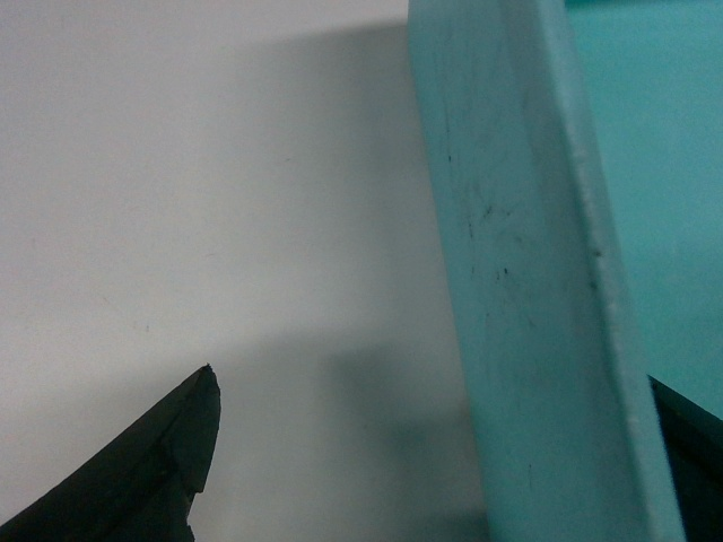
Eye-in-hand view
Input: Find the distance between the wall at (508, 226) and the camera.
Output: ~74mm
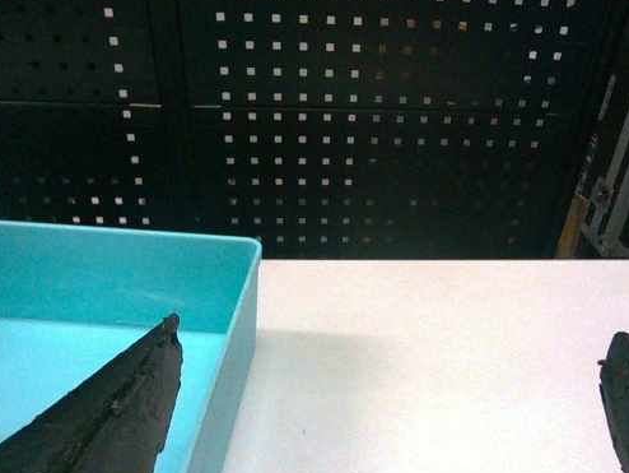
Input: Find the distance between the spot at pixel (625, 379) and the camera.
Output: ~88mm
